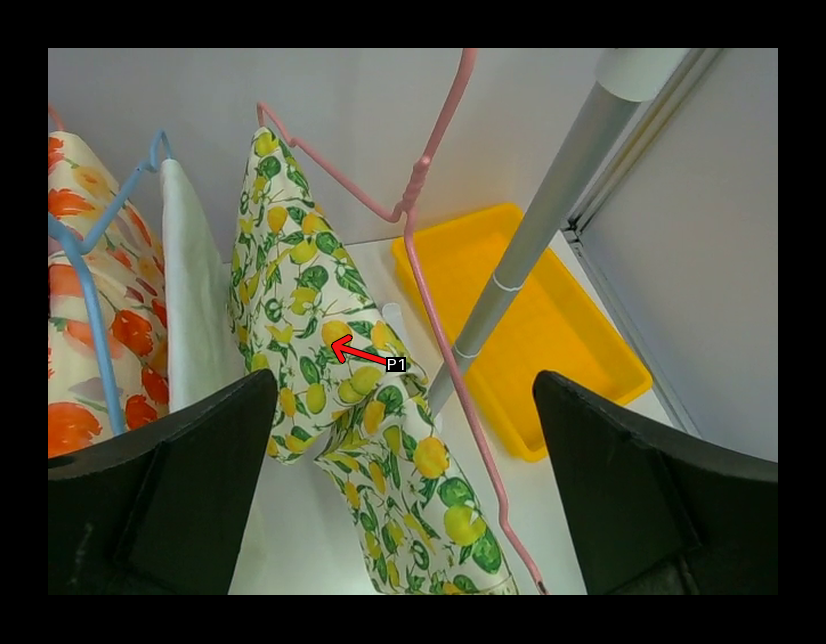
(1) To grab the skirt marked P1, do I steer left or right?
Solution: Left, as far as I can tell.
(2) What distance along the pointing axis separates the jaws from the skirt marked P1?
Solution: About 8.2 centimeters along the axis.
